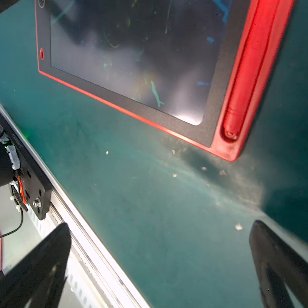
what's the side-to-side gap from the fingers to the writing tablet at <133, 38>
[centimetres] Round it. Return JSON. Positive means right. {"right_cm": -2}
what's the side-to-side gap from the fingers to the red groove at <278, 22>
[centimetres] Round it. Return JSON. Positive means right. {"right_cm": 5}
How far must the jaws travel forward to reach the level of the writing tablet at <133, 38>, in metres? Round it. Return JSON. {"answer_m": 0.09}
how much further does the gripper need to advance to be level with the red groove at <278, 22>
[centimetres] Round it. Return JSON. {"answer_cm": 4}
